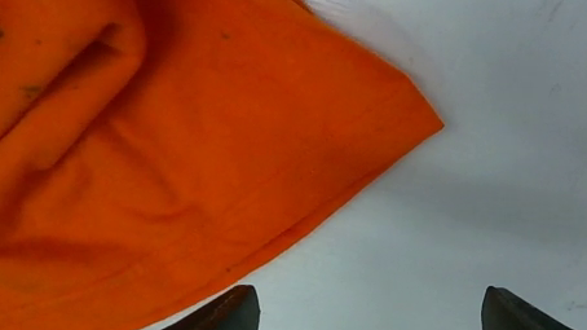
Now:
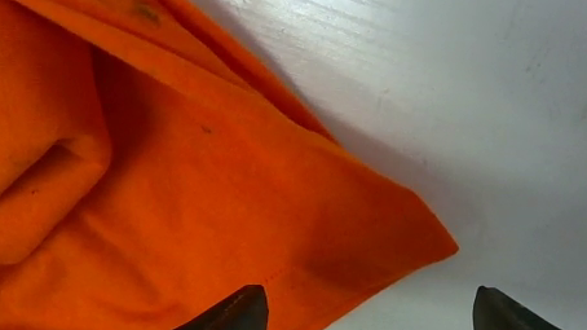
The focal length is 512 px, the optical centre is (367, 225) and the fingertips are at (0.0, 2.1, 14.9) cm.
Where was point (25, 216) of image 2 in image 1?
[64, 113]
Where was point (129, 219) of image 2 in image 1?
[153, 123]
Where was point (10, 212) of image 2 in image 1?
[51, 109]
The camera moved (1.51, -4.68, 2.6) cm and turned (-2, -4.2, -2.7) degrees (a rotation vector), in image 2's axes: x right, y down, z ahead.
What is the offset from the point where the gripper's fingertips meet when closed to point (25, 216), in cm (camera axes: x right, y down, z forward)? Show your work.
Match in image 1: (64, 113)
Lens distortion: small
Without the rotation = (64, 113) rotated by (2, 4.2, 2.7) degrees = (116, 86)
Disparity in y = 86 - 216 = -130 px
Pixels from centre = 86 - 225 = -139 px
Depth = (focal length × move down - pixels from centre × move ahead) / disparity = (512 × (-4.68) - (-139) × 2.6) / (-130) = (-2396.16 - (-361.4)) / (-130) = -2034.76 / (-130) = 15.7 cm
Right of the camera ≈ -10.7 cm
Down from the camera ≈ -0.3 cm
From the fingertips = (right, down, depth) - fingertips = (-10.7, -0.3, 15.7) - (0.0, 2.1, 14.9) = (-10.7, -2.4, 0.8) cm
Between the fingers? no
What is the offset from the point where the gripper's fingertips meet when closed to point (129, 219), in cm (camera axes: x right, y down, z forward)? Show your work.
Match in image 1: (153, 123)
Lens distortion: small
Without the rotation = (153, 123) rotated by (2, 4.2, 2.7) degrees = (200, 98)
Disparity in y = 98 - 219 = -121 px
Pixels from centre = 98 - 225 = -127 px
Depth = (focal length × move down - pixels from centre × move ahead) / disparity = (512 × (-4.68) - (-127) × 2.6) / (-121) = (-2396.16 - (-330.2)) / (-121) = -2065.96 / (-121) = 17.1 cm
Right of the camera = (x - centre x) × depth / focal length = (129 - 367) × 17.1 / 512 = -7.9 cm
Down from the camera = (y - centre y) × depth / focal length = (219 - 225) × 17.1 / 512 = -0.2 cm
From the fingertips = (right, down, depth) - fingertips = (-7.9, -0.2, 17.1) - (0.0, 2.1, 14.9) = (-7.9, -2.3, 2.2) cm
Between the fingers? no
